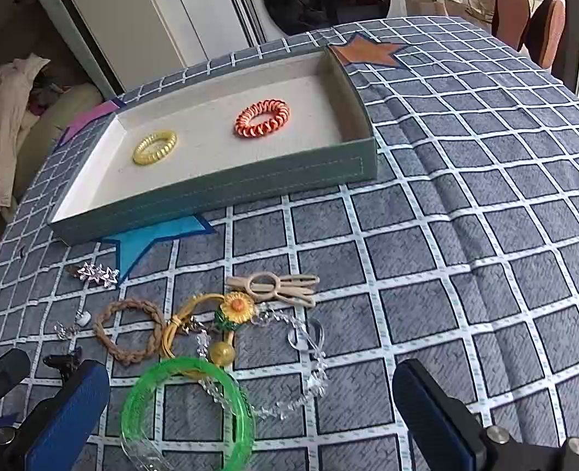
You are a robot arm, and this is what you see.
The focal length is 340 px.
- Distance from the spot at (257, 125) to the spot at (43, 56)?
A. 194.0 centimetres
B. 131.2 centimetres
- B
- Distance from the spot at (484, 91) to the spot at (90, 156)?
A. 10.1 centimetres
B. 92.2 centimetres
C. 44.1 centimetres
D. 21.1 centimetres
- C
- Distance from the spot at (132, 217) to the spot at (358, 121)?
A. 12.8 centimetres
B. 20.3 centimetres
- B
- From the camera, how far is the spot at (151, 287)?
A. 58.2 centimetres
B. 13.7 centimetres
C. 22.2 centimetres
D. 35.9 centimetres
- C
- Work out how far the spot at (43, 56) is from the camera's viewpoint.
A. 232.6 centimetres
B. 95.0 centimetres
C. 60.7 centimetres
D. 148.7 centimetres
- B
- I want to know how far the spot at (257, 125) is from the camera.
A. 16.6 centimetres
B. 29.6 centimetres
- B
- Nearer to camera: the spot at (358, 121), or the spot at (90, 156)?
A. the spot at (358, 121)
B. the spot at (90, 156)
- A
